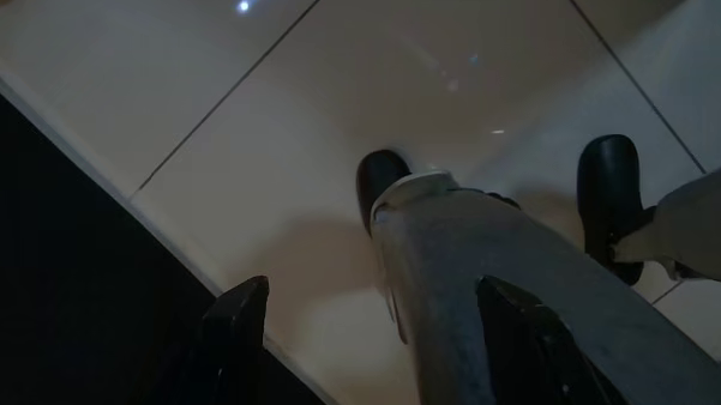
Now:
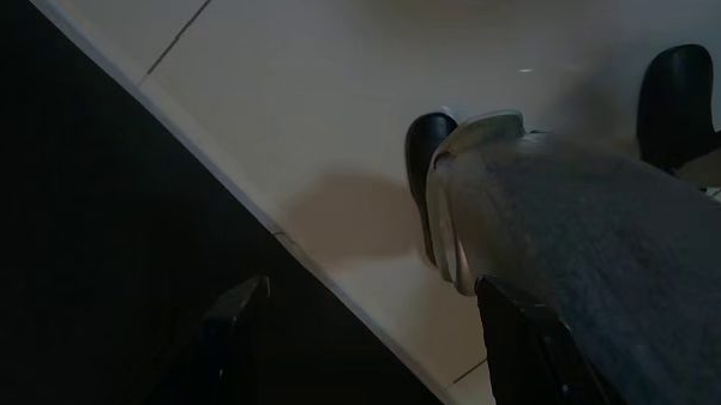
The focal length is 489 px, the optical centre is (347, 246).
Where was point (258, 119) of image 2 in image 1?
[231, 197]
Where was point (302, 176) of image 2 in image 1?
[275, 251]
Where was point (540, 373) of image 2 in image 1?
on the gripper
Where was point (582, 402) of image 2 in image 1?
on the gripper
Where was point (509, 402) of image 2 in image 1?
on the gripper
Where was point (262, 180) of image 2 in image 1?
[235, 255]
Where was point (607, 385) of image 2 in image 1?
on the gripper
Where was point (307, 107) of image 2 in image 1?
[279, 185]
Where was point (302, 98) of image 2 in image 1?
[274, 177]
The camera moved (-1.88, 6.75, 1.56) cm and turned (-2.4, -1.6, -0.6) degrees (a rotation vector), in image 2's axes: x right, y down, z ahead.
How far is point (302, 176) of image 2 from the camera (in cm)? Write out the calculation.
Same point in image 1: (275, 251)
Lens distortion: small
Corrected for the turn = (275, 251) rotated by (2.4, 1.6, 0.6) degrees = (289, 230)
Parallax in y = 230 - 176 = 54 px
Pixels from centre = 230 - 246 = -16 px
Depth = (focal length · move down - pixels from centre · move ahead) / parallax = (489 · 6.75 - (-16) · 1.56) / 54 = (3300.75 - (-24.96)) / 54 = 3325.71 / 54 = 61.6 cm
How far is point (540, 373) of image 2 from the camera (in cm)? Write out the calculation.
Same point in image 1: it moves with the camera, so can't triangulate
Estimated depth ≈ 7.8 cm
